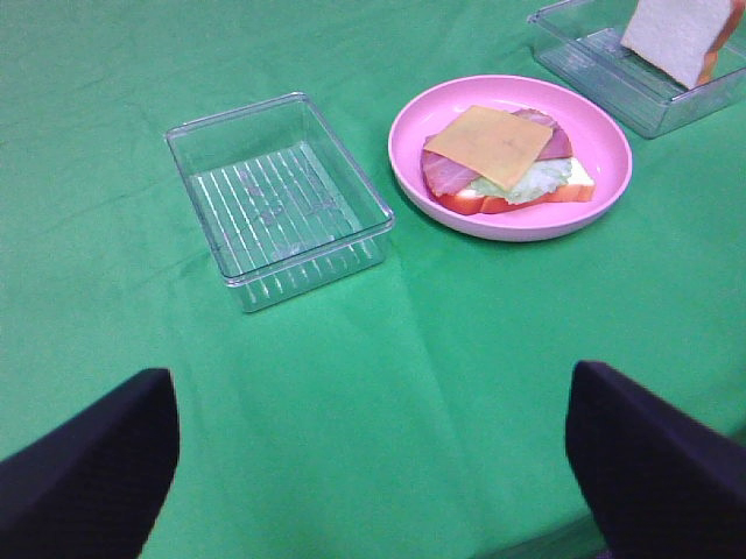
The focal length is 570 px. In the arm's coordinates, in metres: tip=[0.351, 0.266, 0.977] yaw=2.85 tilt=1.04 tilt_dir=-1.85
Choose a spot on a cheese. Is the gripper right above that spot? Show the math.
Cheese: pixel (493, 142)
Going straight down, the gripper lands: below the image
Gap right in the image: about 0.110 m
Gap up in the image: about 0.344 m
Image right, in the arm's axes = (cos(yaw), sin(yaw)) = (cos(2.85), sin(2.85)) = (-0.958, 0.287)
Image up, in the arm's axes = (-sin(yaw), cos(yaw)) = (-0.287, -0.958)
Move = gap right * image right + gap up * image up = 0.110 * (-0.958, 0.287) + 0.344 * (-0.287, -0.958) = (-0.204, -0.298) m
Target = tip + move = (0.351, 0.266) + (-0.204, -0.298) = (0.147, -0.032) m
Distance to move = sqrt((-0.204)^2 + (-0.298)^2) = 0.361 m
Lined up (within 0.02 m)? 0.361 >= 0.02, so no
